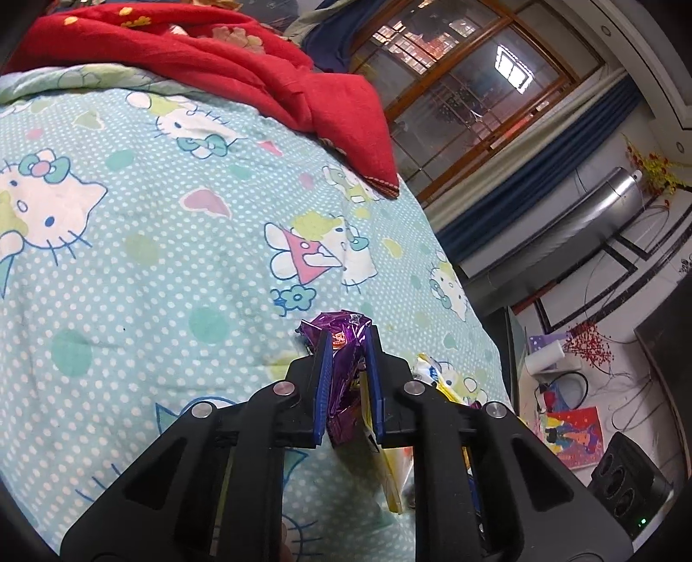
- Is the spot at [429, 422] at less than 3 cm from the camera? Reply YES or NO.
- NO
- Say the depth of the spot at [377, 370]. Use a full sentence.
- The spot at [377, 370] appears at a camera distance of 8.8 cm.
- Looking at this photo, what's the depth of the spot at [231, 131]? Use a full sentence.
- The camera is separated from the spot at [231, 131] by 21.1 cm.
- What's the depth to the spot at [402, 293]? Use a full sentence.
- From where the picture was taken, the spot at [402, 293] is about 26.3 cm away.
